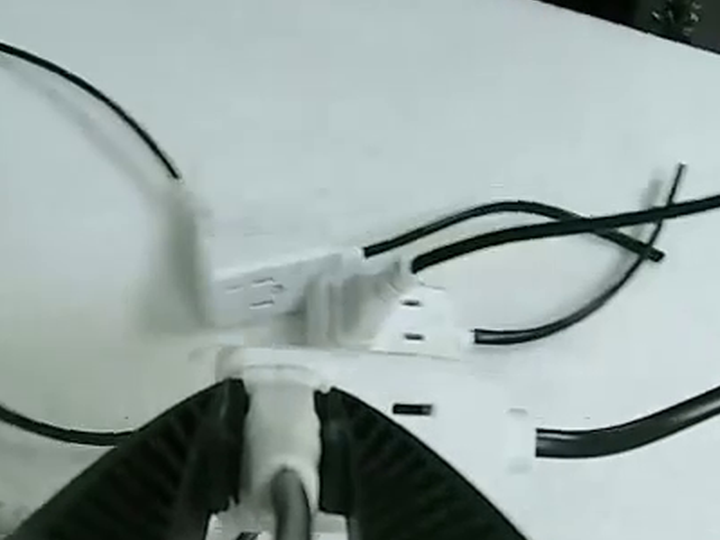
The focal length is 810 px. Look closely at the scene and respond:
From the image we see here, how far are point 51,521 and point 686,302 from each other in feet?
0.900

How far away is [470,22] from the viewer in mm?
382

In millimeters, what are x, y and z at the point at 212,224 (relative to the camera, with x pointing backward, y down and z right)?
(-273, -15, -50)

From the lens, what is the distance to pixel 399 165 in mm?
332

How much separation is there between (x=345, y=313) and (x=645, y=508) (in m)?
0.116

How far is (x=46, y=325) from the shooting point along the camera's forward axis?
0.273 meters

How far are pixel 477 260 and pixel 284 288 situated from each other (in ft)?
0.270

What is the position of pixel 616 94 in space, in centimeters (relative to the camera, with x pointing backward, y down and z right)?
(-36.8, -7.7, 11.2)

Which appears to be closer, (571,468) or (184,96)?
(571,468)

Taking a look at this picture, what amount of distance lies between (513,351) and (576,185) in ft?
0.278

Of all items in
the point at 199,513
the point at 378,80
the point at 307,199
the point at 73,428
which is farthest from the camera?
the point at 378,80

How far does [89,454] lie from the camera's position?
25.2 centimetres

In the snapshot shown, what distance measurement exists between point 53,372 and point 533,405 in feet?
0.533

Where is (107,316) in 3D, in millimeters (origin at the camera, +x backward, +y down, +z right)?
(-278, 16, -88)

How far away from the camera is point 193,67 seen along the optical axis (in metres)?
0.346

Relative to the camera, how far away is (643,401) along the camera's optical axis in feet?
0.947

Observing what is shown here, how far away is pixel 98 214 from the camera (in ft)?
0.986

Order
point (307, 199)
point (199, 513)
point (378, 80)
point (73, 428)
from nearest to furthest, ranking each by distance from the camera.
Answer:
point (199, 513), point (73, 428), point (307, 199), point (378, 80)

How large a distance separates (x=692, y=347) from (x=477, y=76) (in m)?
0.146

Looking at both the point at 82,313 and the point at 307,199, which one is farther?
the point at 307,199

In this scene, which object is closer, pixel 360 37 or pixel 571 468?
pixel 571 468

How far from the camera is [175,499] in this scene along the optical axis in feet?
0.325

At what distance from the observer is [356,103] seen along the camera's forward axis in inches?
13.66
